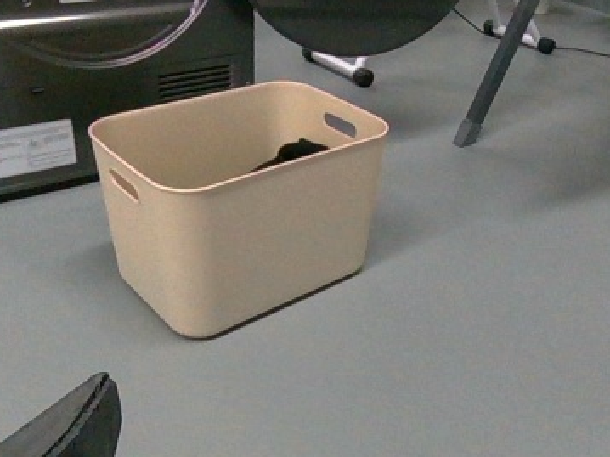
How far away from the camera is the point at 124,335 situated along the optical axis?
0.949m

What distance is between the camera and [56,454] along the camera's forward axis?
8.0 centimetres

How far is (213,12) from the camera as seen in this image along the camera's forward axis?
1.261m

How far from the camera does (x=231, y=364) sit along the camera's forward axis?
903 millimetres

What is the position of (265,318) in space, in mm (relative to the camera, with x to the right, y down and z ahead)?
(-56, 132, 989)

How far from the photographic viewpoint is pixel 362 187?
993 millimetres

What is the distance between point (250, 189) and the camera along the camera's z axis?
85.9cm

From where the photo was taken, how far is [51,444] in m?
0.080

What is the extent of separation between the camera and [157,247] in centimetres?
88.3

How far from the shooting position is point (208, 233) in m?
0.853
